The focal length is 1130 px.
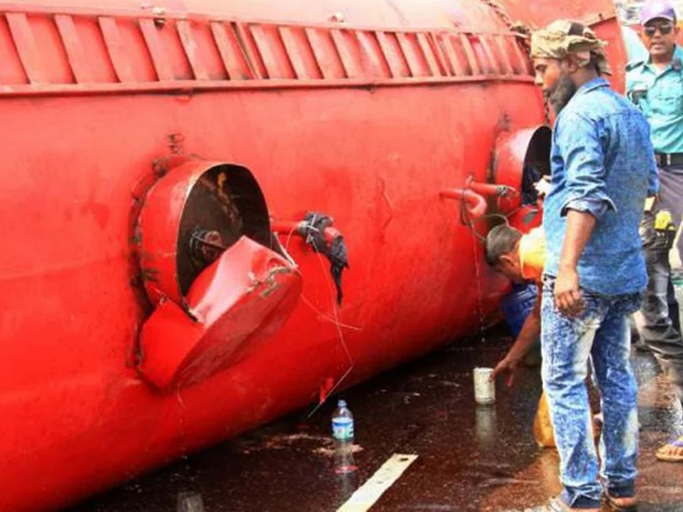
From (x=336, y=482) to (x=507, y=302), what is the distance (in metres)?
2.09

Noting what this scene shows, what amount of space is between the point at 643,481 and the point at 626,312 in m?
0.87

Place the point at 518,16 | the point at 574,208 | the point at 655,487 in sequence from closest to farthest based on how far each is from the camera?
the point at 574,208, the point at 655,487, the point at 518,16

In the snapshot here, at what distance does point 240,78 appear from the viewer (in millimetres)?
4539

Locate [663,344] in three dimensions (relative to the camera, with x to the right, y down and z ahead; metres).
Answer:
(1.37, 0.38, 4.84)

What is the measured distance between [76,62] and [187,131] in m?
0.54

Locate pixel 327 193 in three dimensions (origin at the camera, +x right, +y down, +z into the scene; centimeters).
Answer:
(-6, -27, 491)

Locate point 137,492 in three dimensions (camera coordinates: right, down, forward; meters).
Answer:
(-0.81, 0.94, 4.47)

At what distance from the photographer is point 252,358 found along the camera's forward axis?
15.1 ft

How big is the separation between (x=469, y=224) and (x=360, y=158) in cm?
106

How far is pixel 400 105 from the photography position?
550 centimetres

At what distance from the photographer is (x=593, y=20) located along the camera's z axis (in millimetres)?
7506

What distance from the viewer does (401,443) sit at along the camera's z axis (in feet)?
16.8

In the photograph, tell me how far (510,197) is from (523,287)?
586 millimetres

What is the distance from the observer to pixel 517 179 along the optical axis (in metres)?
6.12

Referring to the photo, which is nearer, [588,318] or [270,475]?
[588,318]

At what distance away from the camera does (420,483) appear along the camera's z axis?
4594 millimetres

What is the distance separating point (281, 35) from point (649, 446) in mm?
2420

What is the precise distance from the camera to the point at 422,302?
5850 mm

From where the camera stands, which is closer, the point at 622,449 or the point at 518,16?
the point at 622,449

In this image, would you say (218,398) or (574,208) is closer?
(574,208)

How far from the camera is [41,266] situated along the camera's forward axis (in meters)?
3.65

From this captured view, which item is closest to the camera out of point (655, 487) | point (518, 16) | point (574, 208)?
point (574, 208)
